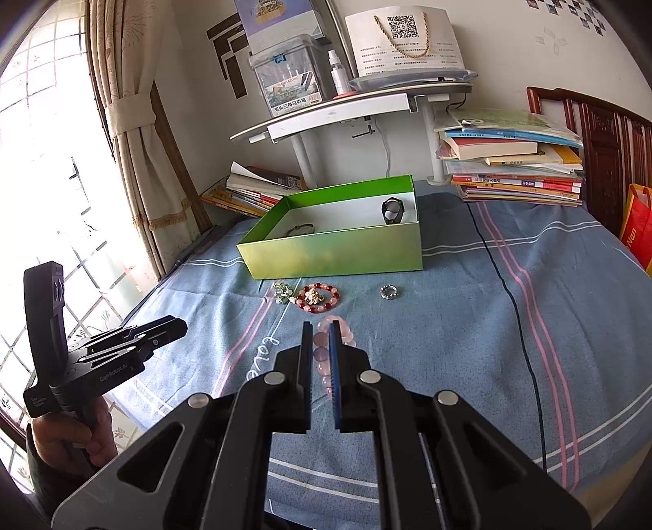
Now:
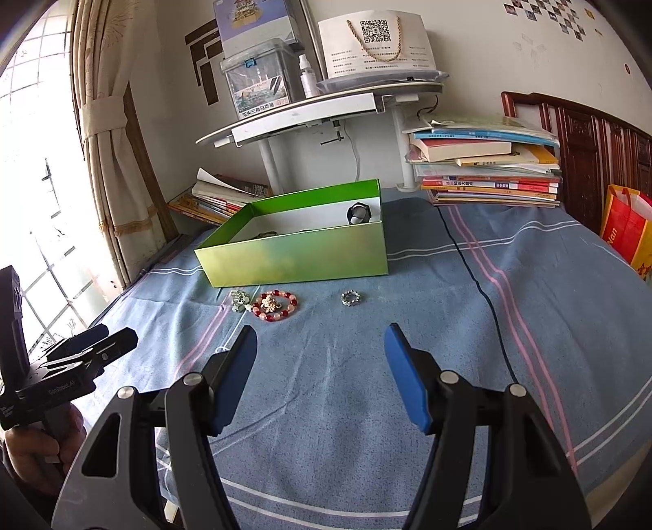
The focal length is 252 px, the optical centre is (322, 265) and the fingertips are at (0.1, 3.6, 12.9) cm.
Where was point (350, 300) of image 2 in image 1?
[388, 294]
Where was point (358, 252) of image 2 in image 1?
[395, 250]
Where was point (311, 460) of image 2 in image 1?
[356, 440]
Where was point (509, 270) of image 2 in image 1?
[532, 270]
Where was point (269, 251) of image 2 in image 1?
[310, 247]
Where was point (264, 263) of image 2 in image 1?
[305, 257]
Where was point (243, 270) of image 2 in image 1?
[285, 263]
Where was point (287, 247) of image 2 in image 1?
[327, 244]
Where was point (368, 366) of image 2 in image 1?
[406, 355]
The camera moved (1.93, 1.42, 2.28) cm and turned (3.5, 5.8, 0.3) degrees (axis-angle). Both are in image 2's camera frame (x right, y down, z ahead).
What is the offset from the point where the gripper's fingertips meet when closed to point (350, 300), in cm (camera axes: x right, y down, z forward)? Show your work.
Same point in image 1: (388, 294)
Lens distortion: too large to triangulate
Depth ≈ 28.2 cm
Right of the camera = (x − centre x) × depth / focal length = (350 − 322) × 28.2 / 252 = 3.1 cm
Down from the camera = (y − centre y) × depth / focal length = (300 − 265) × 28.2 / 252 = 3.9 cm
From the fingertips = (right, down, depth) − fingertips = (3.1, 3.9, 28.2) − (0.1, 3.6, 12.9) = (3.0, 0.3, 15.3) cm
Would closing now pinch that exact spot? no
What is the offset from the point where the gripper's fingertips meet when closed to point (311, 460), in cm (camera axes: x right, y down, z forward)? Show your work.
Same point in image 1: (356, 440)
Lens distortion: too large to triangulate
Depth ≈ 14.0 cm
Right of the camera ≈ -0.8 cm
Down from the camera ≈ 14.1 cm
From the fingertips = (right, down, depth) − fingertips = (-0.8, 14.1, 14.0) − (0.1, 3.6, 12.9) = (-0.9, 10.5, 1.1) cm
Would closing now pinch that exact spot? no
